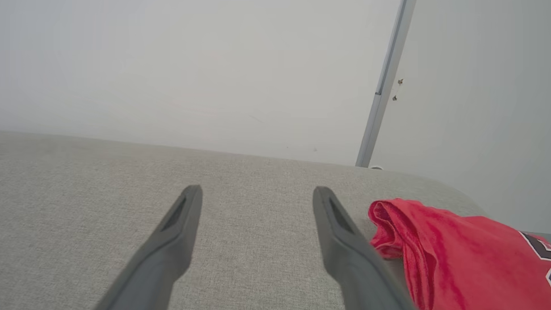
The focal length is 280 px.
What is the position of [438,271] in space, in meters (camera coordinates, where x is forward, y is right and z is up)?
(0.253, 0.140, -0.100)

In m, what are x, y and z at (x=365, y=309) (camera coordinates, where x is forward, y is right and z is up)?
(0.070, 0.021, -0.037)

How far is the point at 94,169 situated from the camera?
36.3cm

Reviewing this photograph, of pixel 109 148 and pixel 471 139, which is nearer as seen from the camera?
pixel 109 148

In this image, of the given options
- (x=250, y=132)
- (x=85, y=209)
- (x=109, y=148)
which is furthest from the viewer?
(x=250, y=132)

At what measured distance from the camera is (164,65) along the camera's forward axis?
0.565 meters

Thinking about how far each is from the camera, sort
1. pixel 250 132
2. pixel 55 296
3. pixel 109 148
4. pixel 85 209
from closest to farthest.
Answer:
pixel 55 296, pixel 85 209, pixel 109 148, pixel 250 132

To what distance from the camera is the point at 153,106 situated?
59.9cm

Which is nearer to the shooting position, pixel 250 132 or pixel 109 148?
pixel 109 148

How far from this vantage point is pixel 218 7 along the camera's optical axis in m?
0.527

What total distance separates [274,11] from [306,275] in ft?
1.576

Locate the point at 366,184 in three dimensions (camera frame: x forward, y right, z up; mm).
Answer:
(433, 135, -44)

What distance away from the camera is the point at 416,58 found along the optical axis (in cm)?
67.8

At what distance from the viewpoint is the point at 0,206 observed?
0.916ft

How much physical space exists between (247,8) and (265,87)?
15.7 centimetres

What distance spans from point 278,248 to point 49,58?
2.049 ft

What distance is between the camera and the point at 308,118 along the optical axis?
63.0cm

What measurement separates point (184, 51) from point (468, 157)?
2.527ft

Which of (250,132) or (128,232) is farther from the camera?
(250,132)

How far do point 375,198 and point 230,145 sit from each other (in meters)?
0.353

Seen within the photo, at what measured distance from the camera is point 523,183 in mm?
828

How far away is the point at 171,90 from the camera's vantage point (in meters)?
0.587

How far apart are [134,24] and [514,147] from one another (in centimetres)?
98.3
